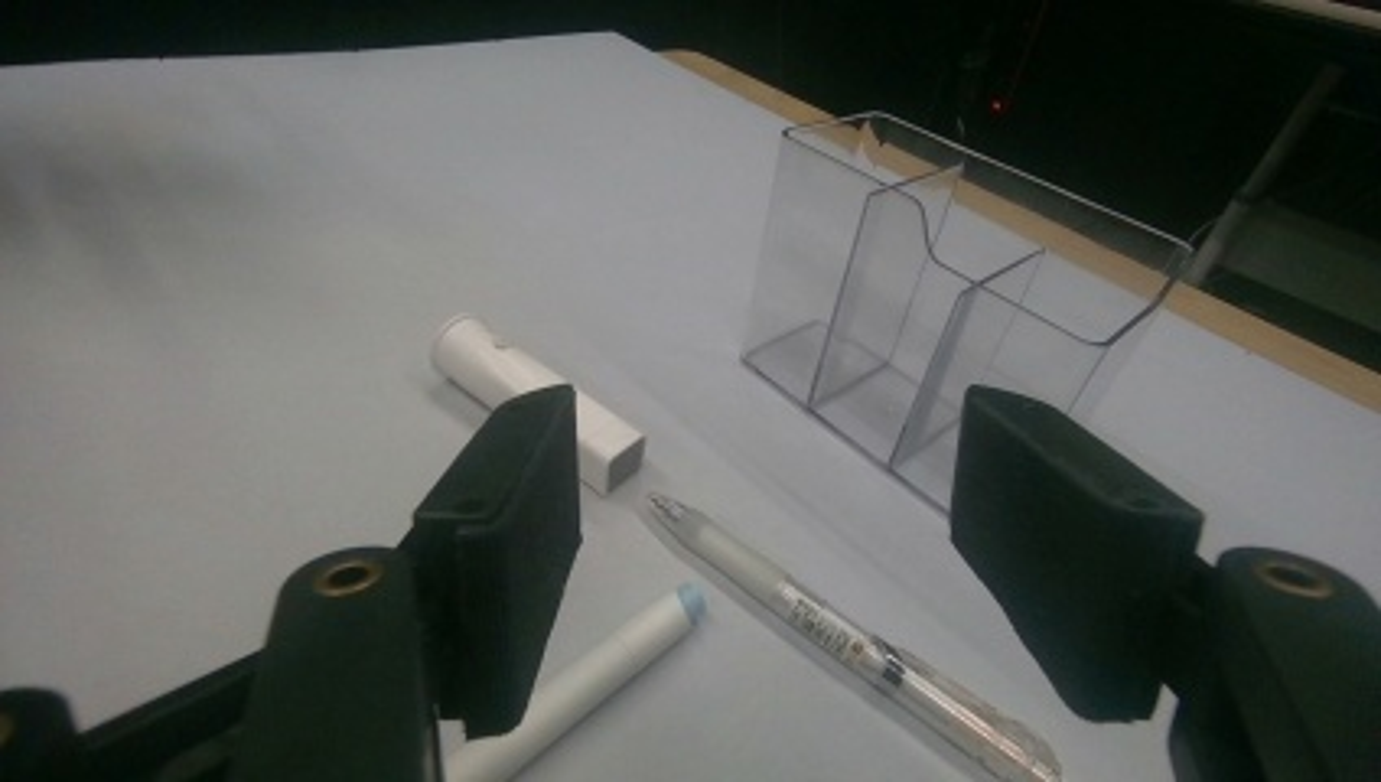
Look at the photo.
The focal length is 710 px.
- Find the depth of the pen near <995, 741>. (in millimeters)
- 190 mm
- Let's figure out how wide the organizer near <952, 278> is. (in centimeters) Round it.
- 12 cm
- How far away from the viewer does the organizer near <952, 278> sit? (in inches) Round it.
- 8 in
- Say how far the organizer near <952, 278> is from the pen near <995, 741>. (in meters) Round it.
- 0.13 m
